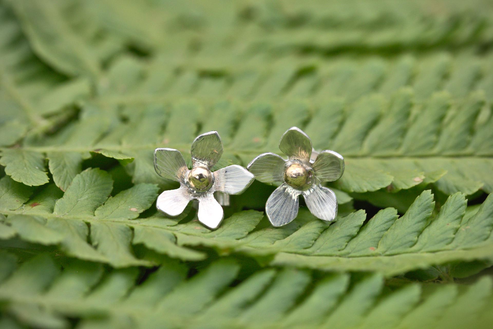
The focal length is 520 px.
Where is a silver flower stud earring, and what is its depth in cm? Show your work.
Location: (199, 179)
Edges: (156, 171), (252, 181)
Size in the image = √((252 - 156)² + (181 - 171)²) = 97 px
Physical size ≈ 1.4 cm
Distance from the camera = focal length × physical size / size in the image = 520 × 1.4 / 97 = 7.5 cm
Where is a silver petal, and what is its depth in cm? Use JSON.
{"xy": [282, 205], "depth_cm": 7.2}
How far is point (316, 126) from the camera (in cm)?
8.3
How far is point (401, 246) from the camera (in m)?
0.067
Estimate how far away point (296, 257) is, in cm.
6.6
